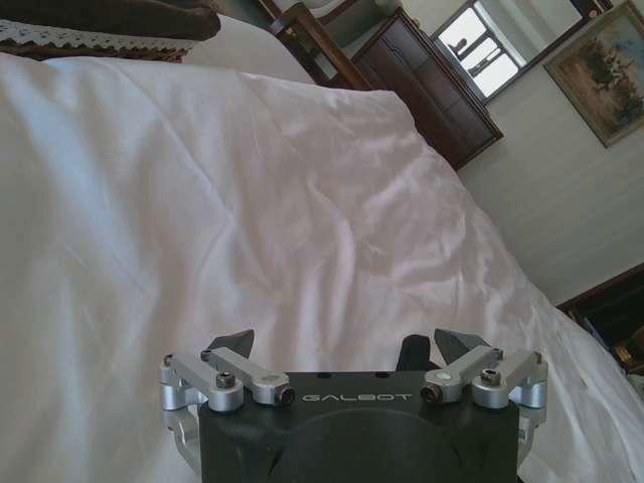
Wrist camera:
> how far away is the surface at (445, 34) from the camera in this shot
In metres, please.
2.962
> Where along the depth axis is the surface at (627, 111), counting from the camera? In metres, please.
2.817
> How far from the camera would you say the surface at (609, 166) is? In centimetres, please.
296.5
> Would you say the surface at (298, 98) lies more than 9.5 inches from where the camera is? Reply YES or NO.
YES
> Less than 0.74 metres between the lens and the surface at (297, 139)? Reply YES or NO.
YES
